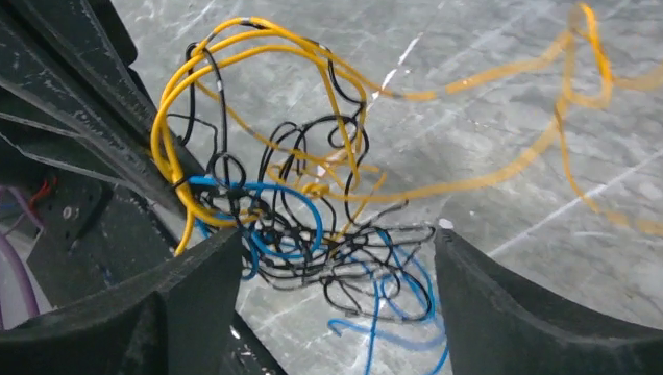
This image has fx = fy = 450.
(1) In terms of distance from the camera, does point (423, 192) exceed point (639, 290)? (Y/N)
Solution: Y.
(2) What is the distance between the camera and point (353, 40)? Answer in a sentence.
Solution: From the viewpoint of this photo, point (353, 40) is 29.9 cm away.
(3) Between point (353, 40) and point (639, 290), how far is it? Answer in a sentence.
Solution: The distance separating point (639, 290) and point (353, 40) is roughly 21.7 cm.
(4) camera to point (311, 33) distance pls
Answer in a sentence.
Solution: The camera depth at point (311, 33) is 31.8 cm.
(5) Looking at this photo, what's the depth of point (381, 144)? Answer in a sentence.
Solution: The camera's distance to point (381, 144) comes out to 27.6 cm.
